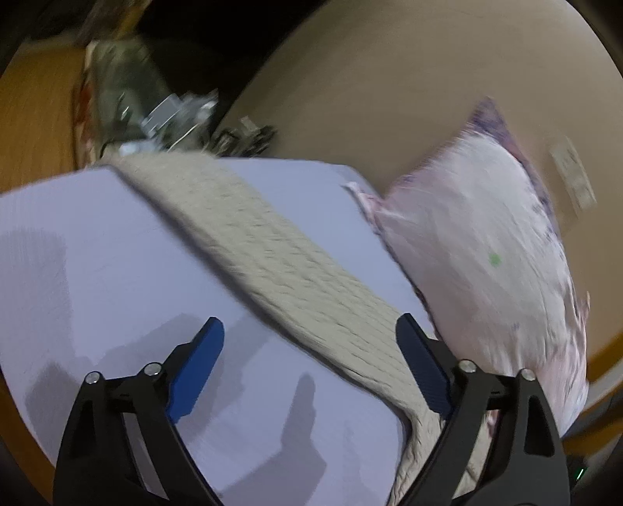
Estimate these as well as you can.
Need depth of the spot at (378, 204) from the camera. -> 400 mm
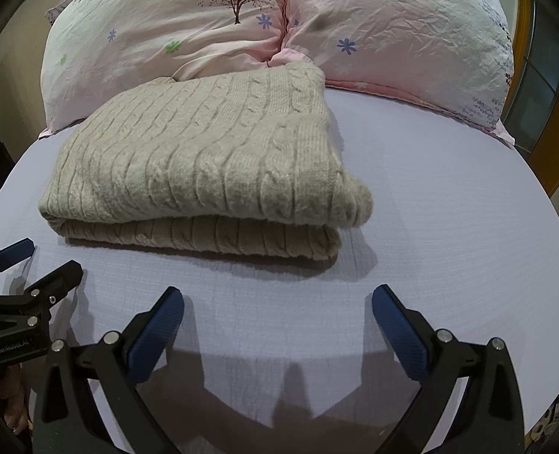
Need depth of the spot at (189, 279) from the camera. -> 121 mm
